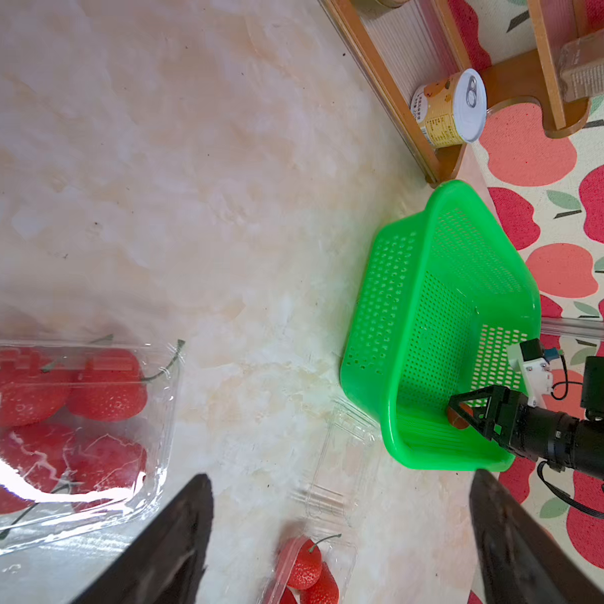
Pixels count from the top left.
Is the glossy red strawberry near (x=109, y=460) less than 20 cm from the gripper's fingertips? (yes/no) yes
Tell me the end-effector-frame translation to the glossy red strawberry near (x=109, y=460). left 12.8 cm, then down 7.4 cm, then forward 6.8 cm
